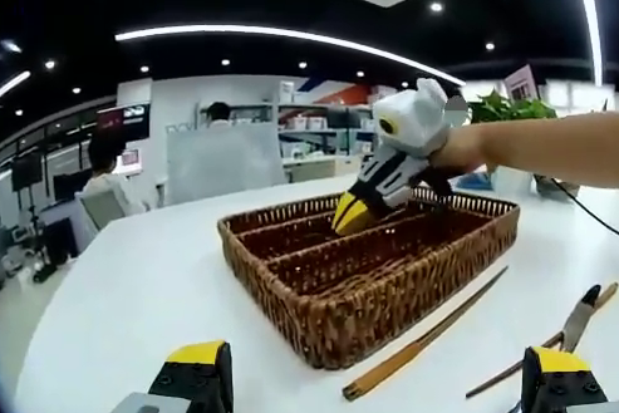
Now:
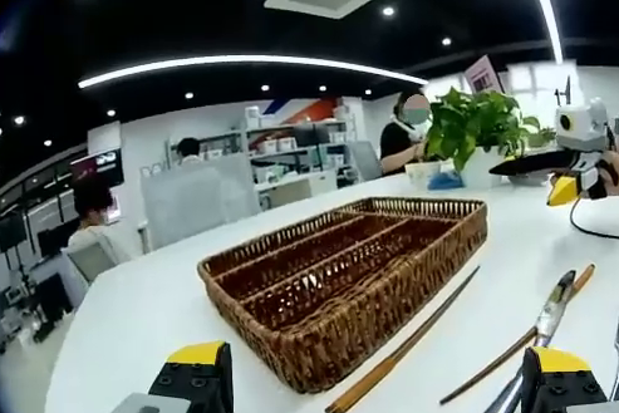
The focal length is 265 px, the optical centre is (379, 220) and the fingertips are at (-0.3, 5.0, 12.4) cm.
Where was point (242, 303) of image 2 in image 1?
[266, 263]
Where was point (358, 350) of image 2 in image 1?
[384, 330]
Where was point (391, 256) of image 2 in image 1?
[421, 242]
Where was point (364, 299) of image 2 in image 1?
[402, 276]
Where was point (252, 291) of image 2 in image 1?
[273, 256]
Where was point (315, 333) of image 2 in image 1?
[350, 302]
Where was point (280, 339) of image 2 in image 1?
[309, 304]
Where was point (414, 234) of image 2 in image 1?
[447, 224]
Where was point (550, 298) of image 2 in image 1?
[576, 308]
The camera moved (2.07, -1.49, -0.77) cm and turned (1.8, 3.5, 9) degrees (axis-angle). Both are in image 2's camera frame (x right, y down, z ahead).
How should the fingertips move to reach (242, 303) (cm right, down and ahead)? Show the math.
Match in image 1: (266, 263)
Lens distortion: too large to triangulate
Depth ≈ 18.9 cm
Right of the camera ≈ -11.2 cm
Down from the camera ≈ 6.8 cm
From the fingertips = (right, down, depth) - fingertips = (-11.2, 6.8, 18.9) - (-0.3, 5.0, 12.4) = (-10.9, 1.8, 6.5) cm
Is that point where the fingertips would close? no
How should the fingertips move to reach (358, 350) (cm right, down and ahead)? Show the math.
Match in image 1: (384, 330)
Lens distortion: too large to triangulate
Depth ≈ 17.3 cm
Right of the camera ≈ -1.5 cm
Down from the camera ≈ 9.4 cm
From the fingertips = (right, down, depth) - fingertips = (-1.5, 9.4, 17.3) - (-0.3, 5.0, 12.4) = (-1.2, 4.4, 4.9) cm
Is that point where the fingertips would close? no
